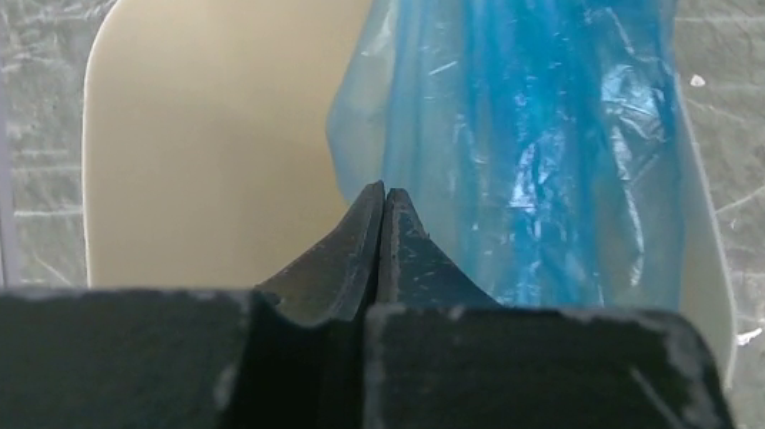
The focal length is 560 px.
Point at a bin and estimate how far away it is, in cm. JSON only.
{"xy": [213, 103], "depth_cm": 24.4}
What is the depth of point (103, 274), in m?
0.20
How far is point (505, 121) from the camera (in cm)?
15.7
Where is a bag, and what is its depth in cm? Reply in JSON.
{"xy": [527, 74], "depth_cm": 15.8}
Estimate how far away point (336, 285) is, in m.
0.08
